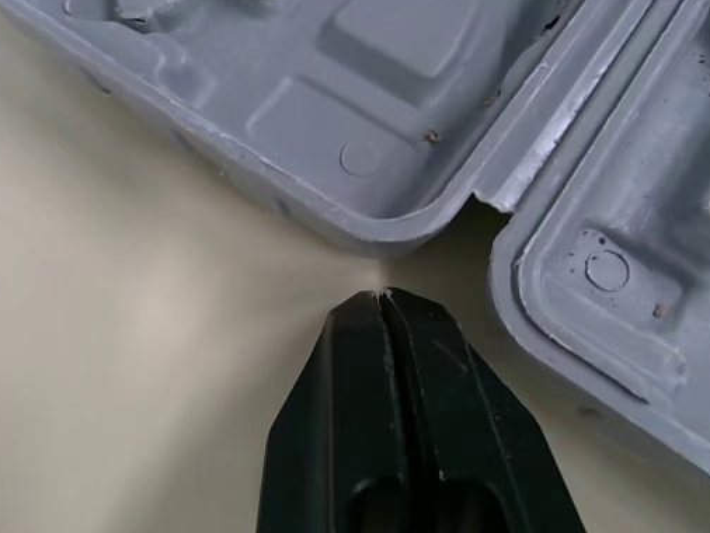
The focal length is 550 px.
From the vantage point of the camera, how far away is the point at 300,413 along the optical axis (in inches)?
2.66

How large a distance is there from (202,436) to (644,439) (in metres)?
0.07

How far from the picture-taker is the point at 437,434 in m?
0.06

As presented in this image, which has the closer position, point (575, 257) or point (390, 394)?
point (390, 394)

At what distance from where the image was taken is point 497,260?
8.4 centimetres

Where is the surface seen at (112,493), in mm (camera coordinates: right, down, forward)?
(-39, 37, 88)

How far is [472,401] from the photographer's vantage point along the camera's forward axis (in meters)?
0.07

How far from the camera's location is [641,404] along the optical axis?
0.08 metres

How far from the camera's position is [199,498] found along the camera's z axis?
0.09 metres

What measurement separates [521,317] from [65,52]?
94mm

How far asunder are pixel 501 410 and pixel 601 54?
6.5cm

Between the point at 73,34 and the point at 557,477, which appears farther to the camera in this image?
the point at 73,34

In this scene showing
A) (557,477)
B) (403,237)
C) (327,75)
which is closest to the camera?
(557,477)

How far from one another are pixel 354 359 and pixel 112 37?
8.1cm

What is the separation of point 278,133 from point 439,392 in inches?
2.45

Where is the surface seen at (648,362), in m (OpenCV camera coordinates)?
(0.042, 0.014, 0.080)

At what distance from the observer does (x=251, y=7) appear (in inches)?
4.70

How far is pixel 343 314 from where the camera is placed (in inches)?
3.30

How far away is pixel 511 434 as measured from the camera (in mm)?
65

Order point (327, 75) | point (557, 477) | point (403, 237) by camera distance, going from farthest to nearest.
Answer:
point (327, 75) → point (403, 237) → point (557, 477)

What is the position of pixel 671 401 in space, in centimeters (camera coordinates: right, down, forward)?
(4.4, 1.9, 7.9)

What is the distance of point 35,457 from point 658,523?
0.10 m

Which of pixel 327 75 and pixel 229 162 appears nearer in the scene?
pixel 229 162
